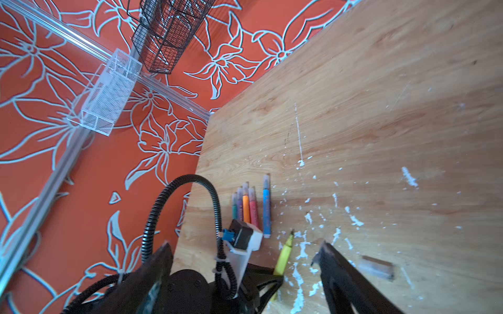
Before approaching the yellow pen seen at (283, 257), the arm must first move 0.07 m to the right and 0.22 m down.
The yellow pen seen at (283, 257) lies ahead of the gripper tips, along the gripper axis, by 0.14 m.
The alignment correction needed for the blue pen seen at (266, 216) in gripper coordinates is 0.05 m to the right and 0.21 m down.
